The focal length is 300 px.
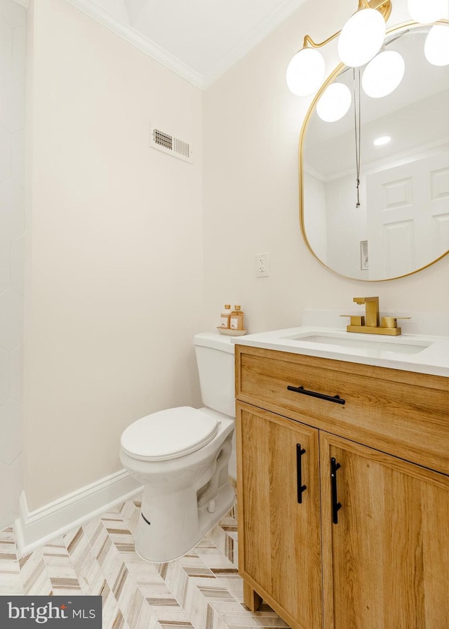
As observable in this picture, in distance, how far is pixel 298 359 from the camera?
85 centimetres

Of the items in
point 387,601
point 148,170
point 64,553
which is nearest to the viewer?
point 387,601

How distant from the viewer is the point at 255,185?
1653 mm

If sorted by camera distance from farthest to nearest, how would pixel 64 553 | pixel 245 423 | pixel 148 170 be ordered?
pixel 148 170 > pixel 64 553 > pixel 245 423

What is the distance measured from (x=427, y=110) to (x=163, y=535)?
1.90 metres

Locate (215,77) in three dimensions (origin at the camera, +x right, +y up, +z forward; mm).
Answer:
(-58, 1455, 1868)

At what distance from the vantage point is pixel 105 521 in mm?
1441

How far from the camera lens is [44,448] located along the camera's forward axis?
1358 mm

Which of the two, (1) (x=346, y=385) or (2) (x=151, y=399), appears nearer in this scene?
(1) (x=346, y=385)

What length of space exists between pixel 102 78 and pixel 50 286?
1077 millimetres

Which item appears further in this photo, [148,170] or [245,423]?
[148,170]

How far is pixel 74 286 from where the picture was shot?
1434 mm

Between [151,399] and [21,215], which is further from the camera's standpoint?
[151,399]

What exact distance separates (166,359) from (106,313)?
447 mm

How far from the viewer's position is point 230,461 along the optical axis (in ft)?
5.20

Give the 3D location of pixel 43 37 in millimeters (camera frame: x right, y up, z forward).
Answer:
(-792, 1208, 1327)

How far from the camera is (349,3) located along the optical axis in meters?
1.26

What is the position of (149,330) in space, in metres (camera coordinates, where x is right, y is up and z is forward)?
(-0.43, -0.09, 1.72)

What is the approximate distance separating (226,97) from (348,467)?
2005 millimetres

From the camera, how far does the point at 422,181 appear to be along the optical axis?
3.57 ft

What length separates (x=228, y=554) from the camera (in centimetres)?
126

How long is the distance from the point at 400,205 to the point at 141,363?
1.42 meters

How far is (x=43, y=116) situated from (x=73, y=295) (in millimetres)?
786
